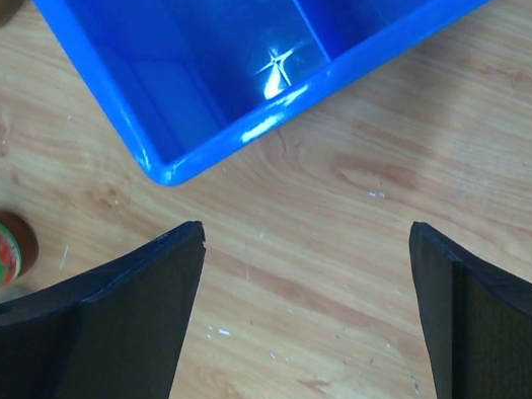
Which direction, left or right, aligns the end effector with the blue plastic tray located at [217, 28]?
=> left
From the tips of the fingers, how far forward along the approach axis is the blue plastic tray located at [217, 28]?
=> 145mm
